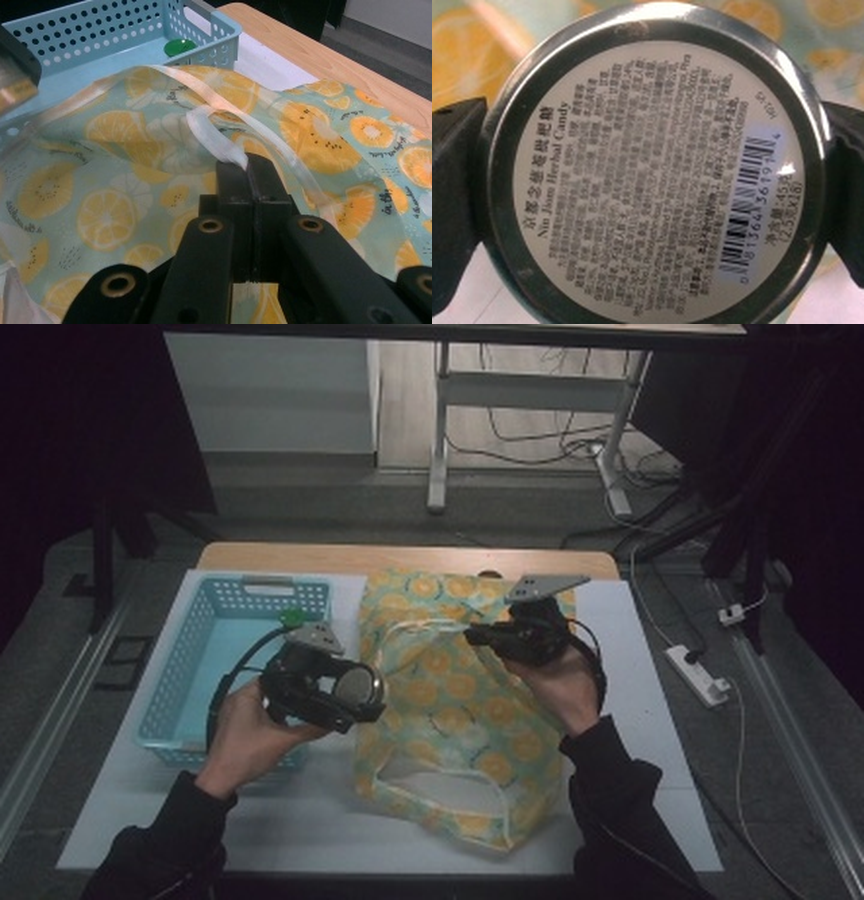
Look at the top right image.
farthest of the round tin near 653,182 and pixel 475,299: pixel 475,299
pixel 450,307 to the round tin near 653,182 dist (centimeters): 18
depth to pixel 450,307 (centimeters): 20
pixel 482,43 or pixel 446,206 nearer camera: pixel 446,206
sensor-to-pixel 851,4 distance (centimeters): 30
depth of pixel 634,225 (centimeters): 7
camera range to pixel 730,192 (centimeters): 7
